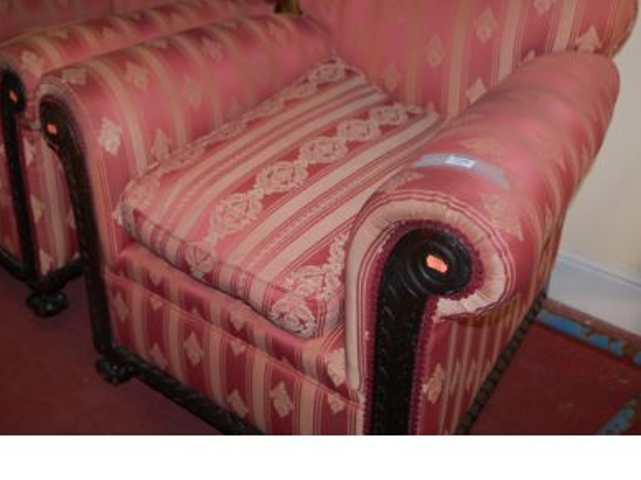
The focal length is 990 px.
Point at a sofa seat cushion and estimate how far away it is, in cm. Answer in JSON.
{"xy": [277, 193], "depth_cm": 181.1}
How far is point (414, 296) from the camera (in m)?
1.50
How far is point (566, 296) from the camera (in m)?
2.37
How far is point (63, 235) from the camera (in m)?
2.29
